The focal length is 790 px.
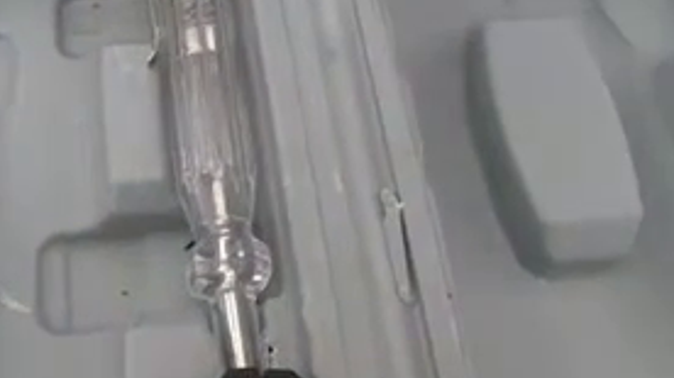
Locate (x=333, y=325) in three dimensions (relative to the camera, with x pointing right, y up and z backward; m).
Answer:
(-0.001, -0.021, -0.121)

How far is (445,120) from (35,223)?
0.243 ft

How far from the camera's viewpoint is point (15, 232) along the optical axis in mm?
128

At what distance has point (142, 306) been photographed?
12.6 centimetres

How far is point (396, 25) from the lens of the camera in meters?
0.157

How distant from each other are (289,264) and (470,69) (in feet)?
0.169

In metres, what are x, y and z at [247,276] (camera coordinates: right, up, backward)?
(-0.014, -0.014, -0.125)

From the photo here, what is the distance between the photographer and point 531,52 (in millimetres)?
149

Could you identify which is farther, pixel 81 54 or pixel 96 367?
pixel 81 54

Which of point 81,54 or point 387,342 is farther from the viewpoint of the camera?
point 81,54

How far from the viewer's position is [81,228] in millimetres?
131

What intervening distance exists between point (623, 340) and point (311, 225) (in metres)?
0.056

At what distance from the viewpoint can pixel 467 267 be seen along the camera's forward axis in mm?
135

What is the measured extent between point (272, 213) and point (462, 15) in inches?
2.24

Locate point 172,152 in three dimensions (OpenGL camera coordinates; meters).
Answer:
(-0.029, 0.006, -0.137)

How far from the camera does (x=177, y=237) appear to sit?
13.4cm

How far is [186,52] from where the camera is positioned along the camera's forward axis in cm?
14.3

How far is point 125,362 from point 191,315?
1.3 cm

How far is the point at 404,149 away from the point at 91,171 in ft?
0.177

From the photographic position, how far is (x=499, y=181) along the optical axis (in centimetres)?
14.0
